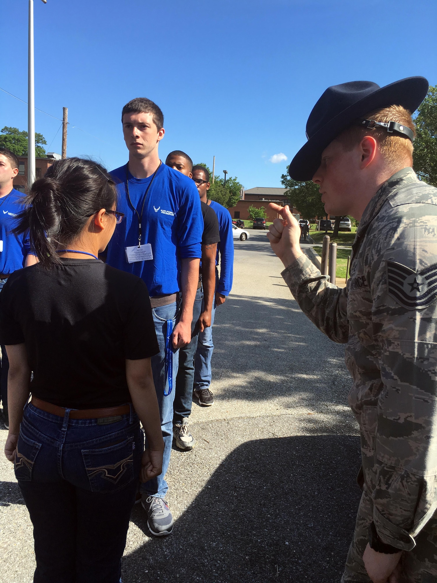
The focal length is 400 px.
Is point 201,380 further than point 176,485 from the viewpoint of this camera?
Yes

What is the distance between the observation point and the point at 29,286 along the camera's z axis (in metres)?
1.43

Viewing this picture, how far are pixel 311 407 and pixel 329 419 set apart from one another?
29 centimetres

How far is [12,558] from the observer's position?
2.19 meters

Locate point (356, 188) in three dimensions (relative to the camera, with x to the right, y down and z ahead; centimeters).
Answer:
(48, -36, 141)

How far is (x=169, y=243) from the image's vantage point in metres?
2.50

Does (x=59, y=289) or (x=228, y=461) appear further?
(x=228, y=461)

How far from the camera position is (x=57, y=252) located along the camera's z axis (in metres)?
1.47

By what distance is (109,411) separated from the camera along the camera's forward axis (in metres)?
1.49

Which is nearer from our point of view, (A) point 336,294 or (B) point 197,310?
(A) point 336,294

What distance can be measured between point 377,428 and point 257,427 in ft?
8.84

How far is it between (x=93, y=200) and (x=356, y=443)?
9.72 ft

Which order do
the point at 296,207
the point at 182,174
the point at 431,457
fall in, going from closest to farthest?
the point at 431,457, the point at 182,174, the point at 296,207

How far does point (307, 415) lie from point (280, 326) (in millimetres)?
3460

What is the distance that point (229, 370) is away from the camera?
5.11m

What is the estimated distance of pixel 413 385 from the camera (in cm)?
101

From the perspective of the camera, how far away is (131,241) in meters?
2.43

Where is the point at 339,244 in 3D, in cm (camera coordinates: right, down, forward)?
(946, -371, 3155)

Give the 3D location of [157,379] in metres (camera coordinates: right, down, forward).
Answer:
(-0.38, 0.54, 2.47)

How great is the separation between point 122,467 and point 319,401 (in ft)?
10.2

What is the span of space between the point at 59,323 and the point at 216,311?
6.84 meters

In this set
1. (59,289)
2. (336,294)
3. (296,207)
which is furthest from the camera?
(296,207)

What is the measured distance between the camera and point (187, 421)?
3.68 meters
